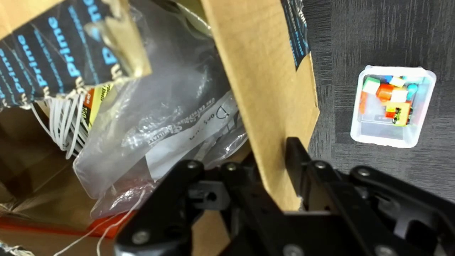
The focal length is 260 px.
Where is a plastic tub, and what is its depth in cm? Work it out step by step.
Position in the image: (375, 130)
Edge pixels: (387, 145), (399, 66)
Apparent size = √((399 - 387)² + (145 - 66)²) = 80 px
Actual size ≈ 34.6 cm
Depth = focal length × actual size / apparent size = 260 × 34.6 / 80 = 112.5 cm
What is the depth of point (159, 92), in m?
0.20
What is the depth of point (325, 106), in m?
1.33
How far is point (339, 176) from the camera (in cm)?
12.3
